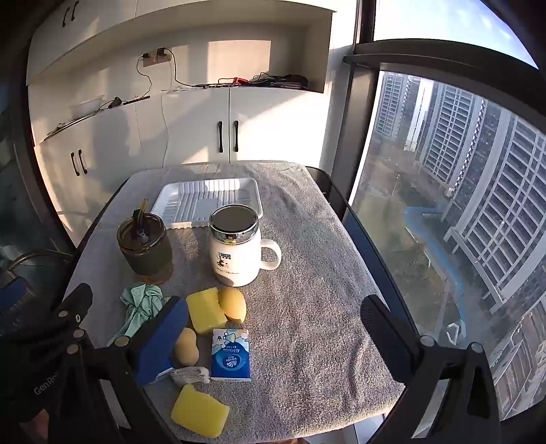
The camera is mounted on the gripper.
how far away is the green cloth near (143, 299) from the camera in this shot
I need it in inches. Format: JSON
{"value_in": 10.9}

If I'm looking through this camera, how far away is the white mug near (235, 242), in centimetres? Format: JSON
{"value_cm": 29.9}

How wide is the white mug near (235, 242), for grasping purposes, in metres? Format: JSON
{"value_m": 0.090}

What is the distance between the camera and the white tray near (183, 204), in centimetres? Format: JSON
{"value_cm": 53.2}

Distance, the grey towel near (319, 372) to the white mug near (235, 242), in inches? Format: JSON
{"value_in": 9.1}

